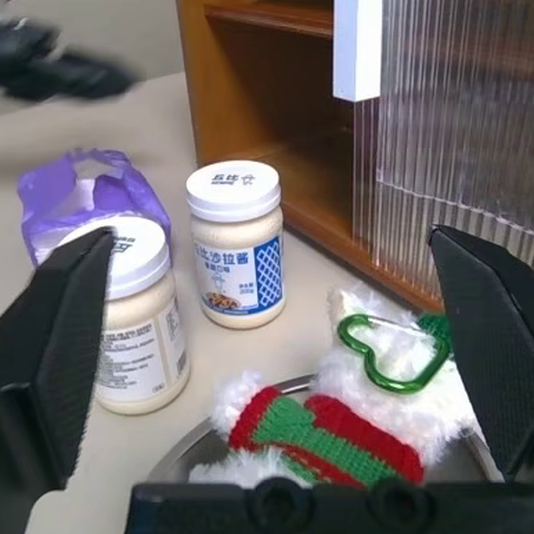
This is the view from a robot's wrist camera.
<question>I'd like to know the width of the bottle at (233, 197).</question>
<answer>5.1 centimeters</answer>
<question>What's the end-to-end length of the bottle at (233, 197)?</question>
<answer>10.0 centimeters</answer>
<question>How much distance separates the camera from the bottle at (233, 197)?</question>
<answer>29.5 centimeters</answer>
